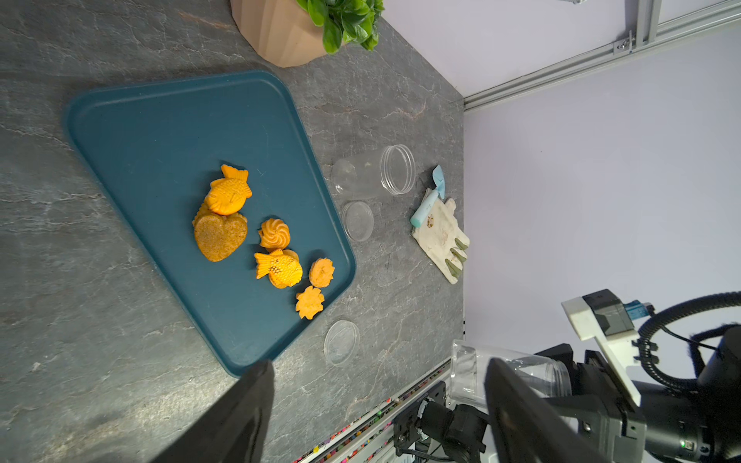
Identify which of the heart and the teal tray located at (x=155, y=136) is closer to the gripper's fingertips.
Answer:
the heart
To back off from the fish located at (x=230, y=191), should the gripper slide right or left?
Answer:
right
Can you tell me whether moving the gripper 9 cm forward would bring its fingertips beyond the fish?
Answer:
no
